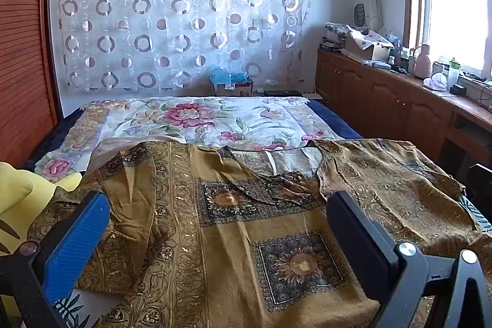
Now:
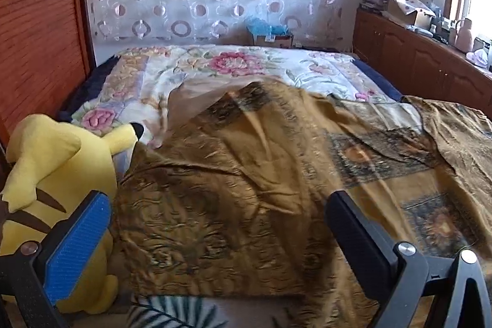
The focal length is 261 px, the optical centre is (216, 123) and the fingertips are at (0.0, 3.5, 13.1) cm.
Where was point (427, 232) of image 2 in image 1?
[276, 268]
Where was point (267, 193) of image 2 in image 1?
[121, 225]
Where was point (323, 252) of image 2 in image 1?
[145, 269]
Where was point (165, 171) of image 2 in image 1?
[59, 205]
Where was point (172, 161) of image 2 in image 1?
[66, 200]
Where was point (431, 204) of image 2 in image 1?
[293, 243]
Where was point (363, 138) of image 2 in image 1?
[240, 184]
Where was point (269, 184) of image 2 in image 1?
[125, 219]
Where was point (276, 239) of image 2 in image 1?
[123, 257]
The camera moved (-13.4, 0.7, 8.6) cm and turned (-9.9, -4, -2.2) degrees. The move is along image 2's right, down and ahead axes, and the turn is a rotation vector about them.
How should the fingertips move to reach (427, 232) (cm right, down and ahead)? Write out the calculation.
Match in image 1: (276, 268)
Lens distortion: too large to triangulate
Estimated depth ≈ 17.9 cm
Right of the camera ≈ 21.2 cm
Down from the camera ≈ 10.9 cm
From the fingertips = (right, down, depth) - fingertips = (21.2, 10.9, 17.9) - (0.0, 3.5, 13.1) = (21.2, 7.4, 4.8) cm
Between the fingers? no
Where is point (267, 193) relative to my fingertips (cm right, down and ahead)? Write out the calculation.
Match in image 1: (121, 225)
Lens distortion: too large to triangulate
Estimated depth ≈ 20.3 cm
Right of the camera ≈ 4.2 cm
Down from the camera ≈ 5.7 cm
From the fingertips = (right, down, depth) - fingertips = (4.2, 5.7, 20.3) - (0.0, 3.5, 13.1) = (4.2, 2.2, 7.2) cm
Between the fingers? no
